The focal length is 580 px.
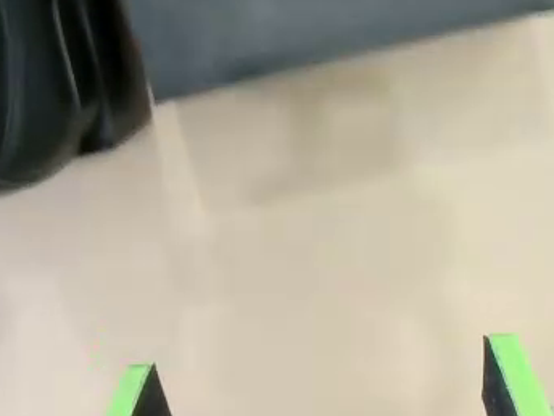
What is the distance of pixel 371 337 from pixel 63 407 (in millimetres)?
219

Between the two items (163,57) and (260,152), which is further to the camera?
(260,152)

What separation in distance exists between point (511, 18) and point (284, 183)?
0.160m

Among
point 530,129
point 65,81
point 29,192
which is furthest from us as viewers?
point 29,192

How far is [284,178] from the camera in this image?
34.6 cm

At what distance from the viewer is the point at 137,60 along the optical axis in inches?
12.16

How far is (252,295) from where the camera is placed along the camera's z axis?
14.02 inches

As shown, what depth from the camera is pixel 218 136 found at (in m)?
0.346

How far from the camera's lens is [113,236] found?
0.359 meters

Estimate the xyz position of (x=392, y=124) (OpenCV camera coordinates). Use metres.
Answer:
(0.067, -0.049, 0.336)

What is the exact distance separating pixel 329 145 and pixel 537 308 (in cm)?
16.7

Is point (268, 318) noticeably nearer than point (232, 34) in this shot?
No

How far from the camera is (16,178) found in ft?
0.730

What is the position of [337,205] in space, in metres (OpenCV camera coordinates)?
(0.036, -0.001, 0.345)

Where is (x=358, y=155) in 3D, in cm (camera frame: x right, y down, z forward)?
(4.8, -3.1, 34.0)

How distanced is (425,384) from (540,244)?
0.375 ft

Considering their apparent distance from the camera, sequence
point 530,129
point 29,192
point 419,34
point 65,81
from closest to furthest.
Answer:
point 65,81 < point 419,34 < point 530,129 < point 29,192

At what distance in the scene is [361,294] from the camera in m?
0.350

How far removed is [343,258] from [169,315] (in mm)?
115

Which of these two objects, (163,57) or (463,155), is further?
(463,155)

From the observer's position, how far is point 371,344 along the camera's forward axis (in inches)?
13.90

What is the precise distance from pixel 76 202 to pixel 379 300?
20.0 cm

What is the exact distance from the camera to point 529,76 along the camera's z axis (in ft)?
1.066
